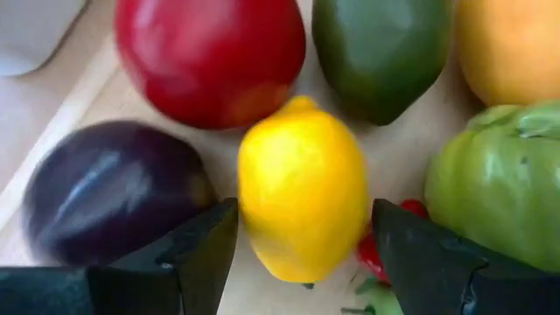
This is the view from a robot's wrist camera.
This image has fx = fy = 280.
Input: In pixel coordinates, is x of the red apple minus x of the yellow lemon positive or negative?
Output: negative
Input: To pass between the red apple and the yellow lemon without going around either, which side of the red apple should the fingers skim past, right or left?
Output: right
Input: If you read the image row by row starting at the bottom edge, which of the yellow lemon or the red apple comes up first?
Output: the yellow lemon
